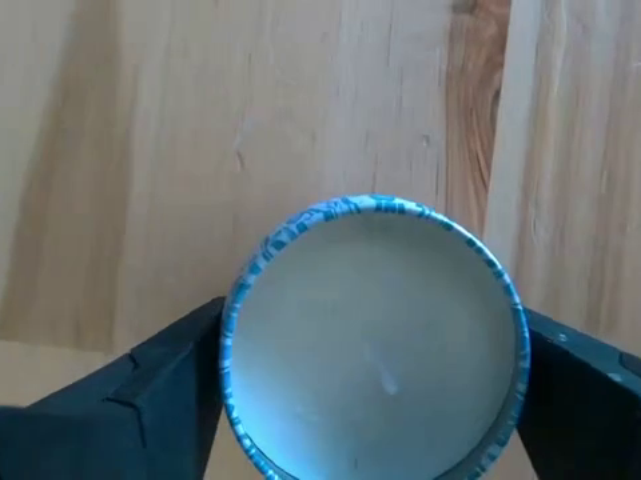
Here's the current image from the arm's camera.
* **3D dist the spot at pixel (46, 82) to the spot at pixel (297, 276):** 8 cm
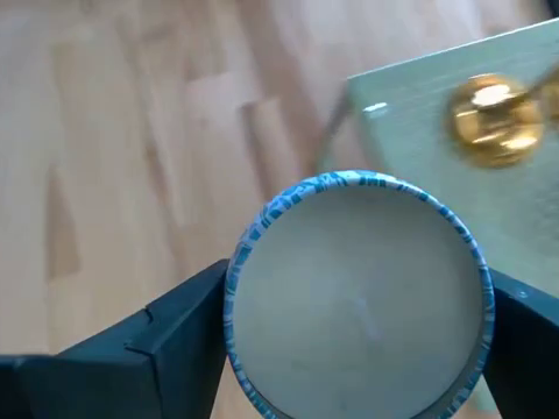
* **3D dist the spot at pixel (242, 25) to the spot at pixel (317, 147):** 17 cm
